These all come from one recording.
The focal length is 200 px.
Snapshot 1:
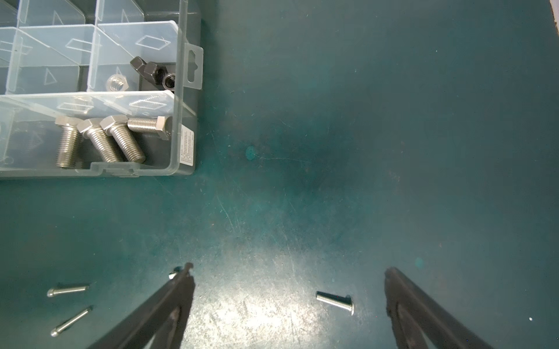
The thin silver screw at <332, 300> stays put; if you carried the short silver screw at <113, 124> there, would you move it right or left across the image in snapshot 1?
Right.
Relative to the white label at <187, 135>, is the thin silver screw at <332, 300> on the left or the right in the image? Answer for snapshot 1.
Right.
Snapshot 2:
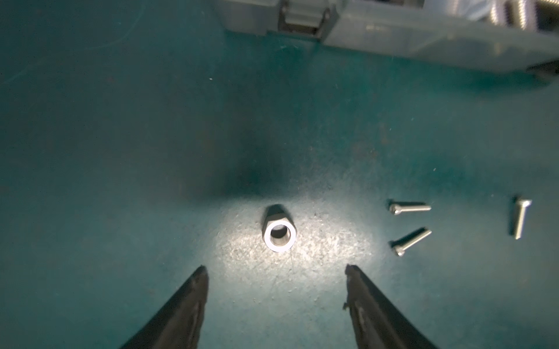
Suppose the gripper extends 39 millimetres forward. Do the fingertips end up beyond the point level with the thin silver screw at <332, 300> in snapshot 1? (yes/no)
No.
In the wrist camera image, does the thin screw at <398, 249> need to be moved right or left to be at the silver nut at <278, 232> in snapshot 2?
Left.
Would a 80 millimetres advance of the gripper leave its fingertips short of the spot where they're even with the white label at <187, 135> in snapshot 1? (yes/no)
Yes.
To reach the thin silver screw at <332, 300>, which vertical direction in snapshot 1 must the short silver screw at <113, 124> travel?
Down.
